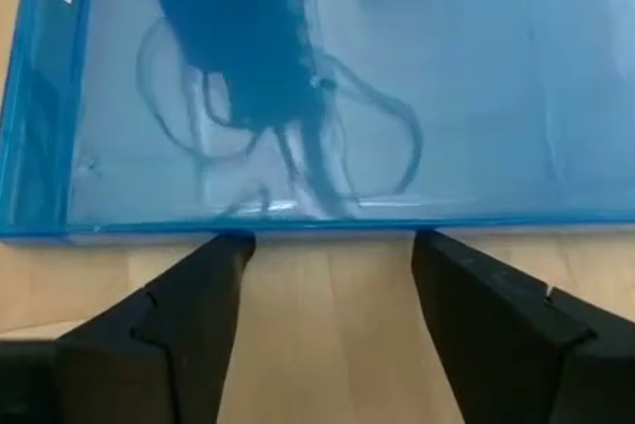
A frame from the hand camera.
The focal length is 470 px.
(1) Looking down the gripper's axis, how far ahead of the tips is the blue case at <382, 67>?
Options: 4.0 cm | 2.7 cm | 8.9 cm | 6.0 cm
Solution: 4.0 cm
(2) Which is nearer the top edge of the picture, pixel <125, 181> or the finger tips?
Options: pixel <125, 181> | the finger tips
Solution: pixel <125, 181>
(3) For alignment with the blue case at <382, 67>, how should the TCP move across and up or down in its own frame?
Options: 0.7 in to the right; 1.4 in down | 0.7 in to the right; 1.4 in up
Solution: 0.7 in to the right; 1.4 in up
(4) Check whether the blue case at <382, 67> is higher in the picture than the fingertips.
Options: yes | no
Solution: yes
